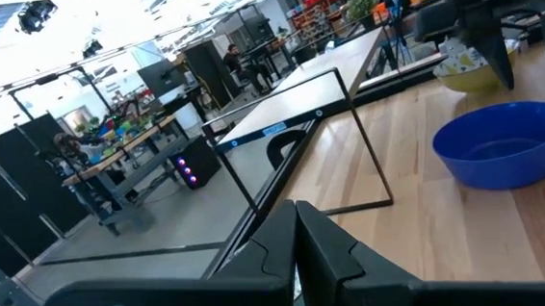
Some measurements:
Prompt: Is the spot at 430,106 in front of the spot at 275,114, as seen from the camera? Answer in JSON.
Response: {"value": false}

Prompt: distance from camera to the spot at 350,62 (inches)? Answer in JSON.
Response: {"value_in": 19.7}

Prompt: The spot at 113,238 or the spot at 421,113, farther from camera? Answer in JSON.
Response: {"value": "spot at 113,238"}

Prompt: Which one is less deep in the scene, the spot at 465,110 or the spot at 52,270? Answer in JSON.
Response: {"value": "spot at 465,110"}

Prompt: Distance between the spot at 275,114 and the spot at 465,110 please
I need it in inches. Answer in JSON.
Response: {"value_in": 12.2}

